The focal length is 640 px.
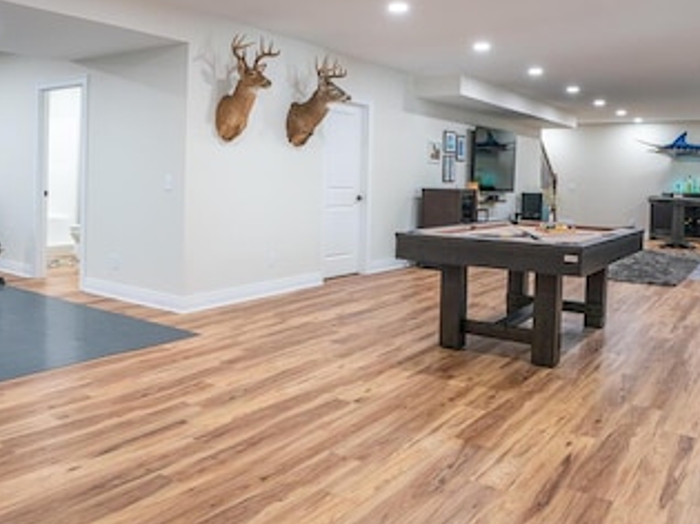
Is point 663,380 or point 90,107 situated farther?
point 90,107

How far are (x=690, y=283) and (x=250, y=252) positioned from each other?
17.7 feet

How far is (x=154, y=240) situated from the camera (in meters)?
5.51

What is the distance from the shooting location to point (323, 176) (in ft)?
22.7

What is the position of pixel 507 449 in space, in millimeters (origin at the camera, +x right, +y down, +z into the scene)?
(669, 807, 3083)

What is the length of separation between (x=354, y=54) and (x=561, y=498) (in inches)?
215

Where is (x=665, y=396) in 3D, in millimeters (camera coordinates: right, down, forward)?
(1721, 715, 3974)

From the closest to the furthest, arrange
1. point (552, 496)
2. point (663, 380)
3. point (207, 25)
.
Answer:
1. point (552, 496)
2. point (663, 380)
3. point (207, 25)

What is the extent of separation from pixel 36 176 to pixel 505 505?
19.9 feet

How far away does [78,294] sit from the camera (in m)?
6.01

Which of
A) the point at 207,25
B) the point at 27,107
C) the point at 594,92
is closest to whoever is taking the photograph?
the point at 207,25

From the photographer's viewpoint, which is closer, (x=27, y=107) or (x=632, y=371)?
(x=632, y=371)

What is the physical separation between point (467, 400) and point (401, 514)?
131 cm

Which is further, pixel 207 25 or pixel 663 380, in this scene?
pixel 207 25

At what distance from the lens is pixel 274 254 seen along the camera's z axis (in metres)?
6.34

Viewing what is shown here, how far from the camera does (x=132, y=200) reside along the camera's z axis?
5633mm

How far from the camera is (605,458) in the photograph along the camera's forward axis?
10.1 feet

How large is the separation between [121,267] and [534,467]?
4.20 meters

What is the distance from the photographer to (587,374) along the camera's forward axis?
4326 mm

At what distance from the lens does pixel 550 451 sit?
309 cm

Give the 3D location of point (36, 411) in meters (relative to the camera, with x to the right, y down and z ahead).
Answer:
(-1.58, 0.74, 3.13)

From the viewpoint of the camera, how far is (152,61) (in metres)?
5.34

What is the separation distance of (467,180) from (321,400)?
7726 mm
